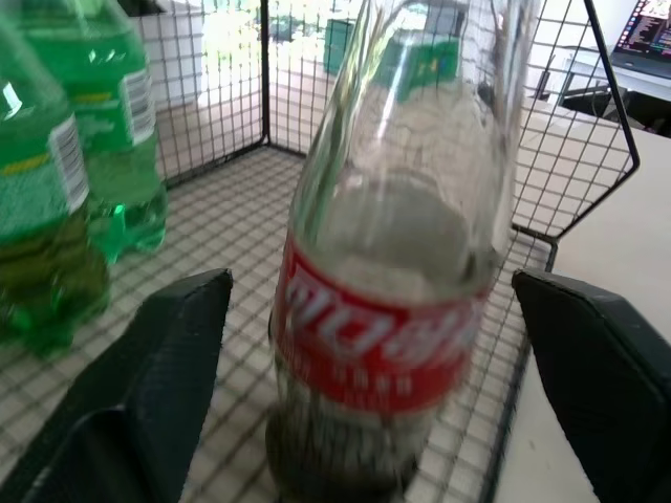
Input: How much more depth does pixel (522,257) have than pixel (311,323)?
Options: 3.8 inches | 1.9 inches | 7.5 inches
Output: 7.5 inches
Input: How much more depth does pixel (546,256) have than pixel (135,169)?
Options: 4.4 inches | 6.7 inches | 2.9 inches | 10.2 inches
Output: 2.9 inches
Input: How much more depth does pixel (500,465) have than pixel (455,306)?
Options: 1.5 inches | 0.7 inches | 6.0 inches | 3.0 inches
Output: 3.0 inches
